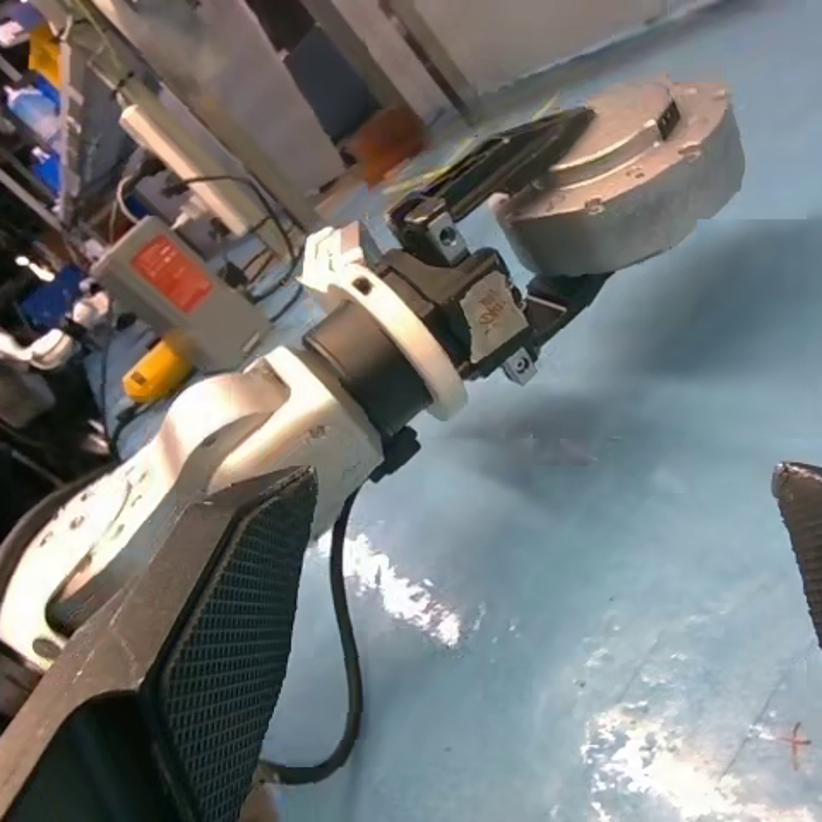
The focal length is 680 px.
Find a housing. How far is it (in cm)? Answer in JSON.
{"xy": [624, 163], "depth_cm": 22.2}
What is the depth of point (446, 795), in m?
0.201
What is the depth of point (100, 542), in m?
0.190
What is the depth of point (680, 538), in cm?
21.8
